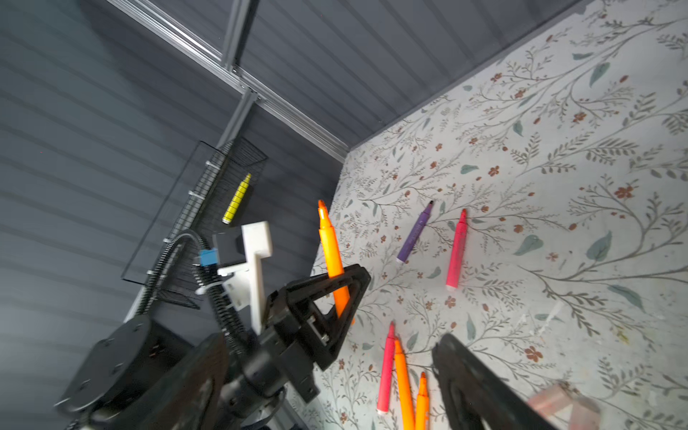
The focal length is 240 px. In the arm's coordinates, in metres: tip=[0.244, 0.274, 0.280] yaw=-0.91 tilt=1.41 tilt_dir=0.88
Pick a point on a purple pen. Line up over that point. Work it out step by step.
Purple pen: pixel (424, 217)
Where the gripper would land: (584, 423)
Offset right in the picture ≈ -0.059 m
Offset up in the picture ≈ 0.280 m
Picture right, in the arm's axes = (cos(yaw), sin(yaw)) = (cos(-0.91), sin(-0.91)) = (0.614, -0.790)
Picture up, in the arm's axes = (-sin(yaw), cos(yaw)) = (0.790, 0.614)
Move = offset right * picture right + offset up * picture up = -0.059 * (0.614, -0.790) + 0.280 * (0.790, 0.614) = (0.185, 0.219) m
Target = tip + move = (0.244, 0.274) + (0.185, 0.219) = (0.429, 0.493) m
Distance to move = sqrt(0.185^2 + 0.219^2) = 0.287 m
Lined up before moving (within 0.02 m)? 0.287 >= 0.02, so no
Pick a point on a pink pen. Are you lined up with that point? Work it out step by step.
Pink pen: pixel (462, 227)
Where the gripper would land: (584, 423)
Offset right in the picture ≈ -0.009 m
Offset up in the picture ≈ 0.218 m
Picture right, in the arm's axes = (cos(yaw), sin(yaw)) = (cos(-0.91), sin(-0.91)) = (0.614, -0.790)
Picture up, in the arm's axes = (-sin(yaw), cos(yaw)) = (0.790, 0.614)
Move = offset right * picture right + offset up * picture up = -0.009 * (0.614, -0.790) + 0.218 * (0.790, 0.614) = (0.167, 0.141) m
Target = tip + move = (0.244, 0.274) + (0.167, 0.141) = (0.411, 0.415) m
Distance to move = sqrt(0.167^2 + 0.141^2) = 0.219 m
Lined up (within 0.02 m)? 0.219 >= 0.02, so no
